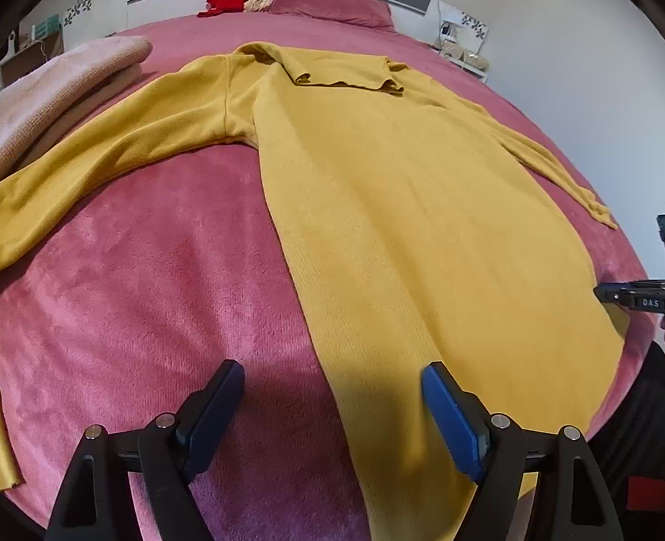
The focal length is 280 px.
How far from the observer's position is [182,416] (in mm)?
63

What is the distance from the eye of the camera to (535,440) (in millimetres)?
54

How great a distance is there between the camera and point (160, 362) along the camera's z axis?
0.325ft

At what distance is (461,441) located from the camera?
6.5 cm

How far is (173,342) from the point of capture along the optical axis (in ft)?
0.348

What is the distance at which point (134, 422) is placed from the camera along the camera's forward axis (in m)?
0.082

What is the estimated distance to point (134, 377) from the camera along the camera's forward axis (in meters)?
0.092
